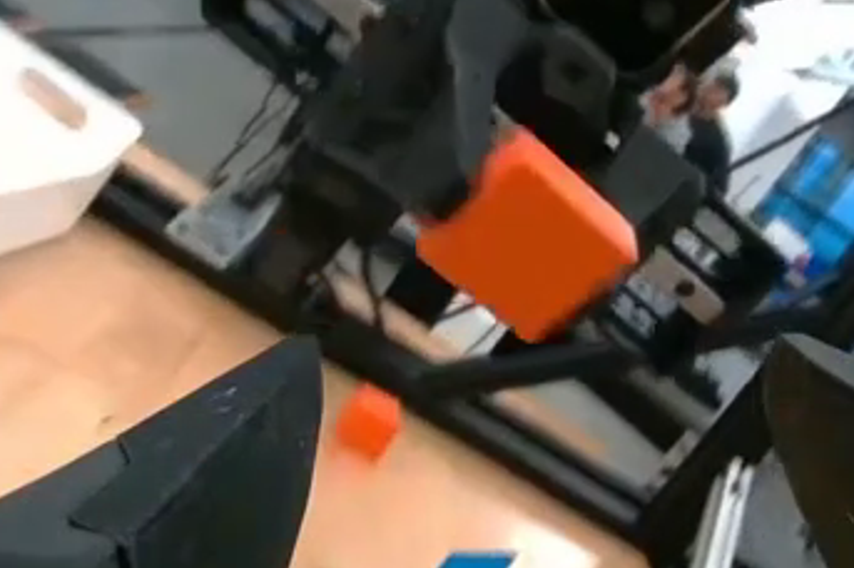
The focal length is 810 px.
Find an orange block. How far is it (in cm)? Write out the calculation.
Pixel: (536, 247)
Opposite edges: (477, 301), (587, 182)
Size in the image = sqrt((587 - 477)^2 + (301 - 182)^2) = 162 px
Real size: about 3.2 cm
Distance = focal length * real size / size in the image = 810 * 3.2 / 162 = 16.0 cm
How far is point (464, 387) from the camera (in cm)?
59.7
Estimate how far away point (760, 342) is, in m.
0.591
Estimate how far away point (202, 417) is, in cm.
7.9
